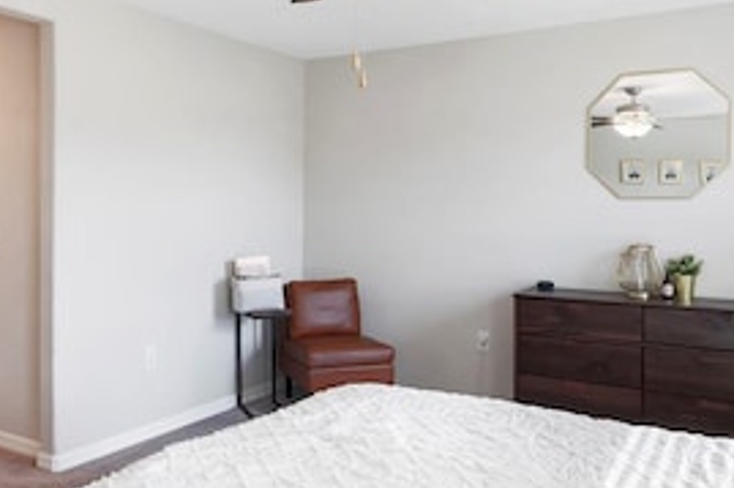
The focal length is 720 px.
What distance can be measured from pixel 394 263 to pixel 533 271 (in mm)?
949

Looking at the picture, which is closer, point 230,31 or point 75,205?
point 75,205

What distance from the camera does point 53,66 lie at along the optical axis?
11.1 feet

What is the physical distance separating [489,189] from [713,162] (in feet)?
4.09

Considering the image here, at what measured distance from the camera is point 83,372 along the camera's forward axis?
365 centimetres

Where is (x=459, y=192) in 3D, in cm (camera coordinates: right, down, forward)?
(58, -35, 480)

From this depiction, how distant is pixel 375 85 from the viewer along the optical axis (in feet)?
16.5

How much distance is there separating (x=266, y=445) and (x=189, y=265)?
2520mm

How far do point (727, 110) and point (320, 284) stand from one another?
2.57 m

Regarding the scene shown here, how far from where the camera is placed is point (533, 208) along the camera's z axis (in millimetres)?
4581

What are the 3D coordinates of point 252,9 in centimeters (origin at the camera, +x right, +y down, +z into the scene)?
(-66, -132, 390)

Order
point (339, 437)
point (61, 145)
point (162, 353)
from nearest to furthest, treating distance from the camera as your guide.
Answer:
1. point (339, 437)
2. point (61, 145)
3. point (162, 353)

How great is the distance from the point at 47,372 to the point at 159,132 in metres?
1.47

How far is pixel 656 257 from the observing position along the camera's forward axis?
4.27 m

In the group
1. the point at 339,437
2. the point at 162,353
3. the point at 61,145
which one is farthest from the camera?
the point at 162,353

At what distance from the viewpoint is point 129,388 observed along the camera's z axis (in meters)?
3.95

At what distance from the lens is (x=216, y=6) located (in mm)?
3831

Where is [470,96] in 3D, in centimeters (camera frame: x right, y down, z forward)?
(65, -97, 473)

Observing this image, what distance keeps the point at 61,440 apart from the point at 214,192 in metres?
1.75

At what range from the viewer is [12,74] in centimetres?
370

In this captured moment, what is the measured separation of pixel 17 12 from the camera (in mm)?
3189
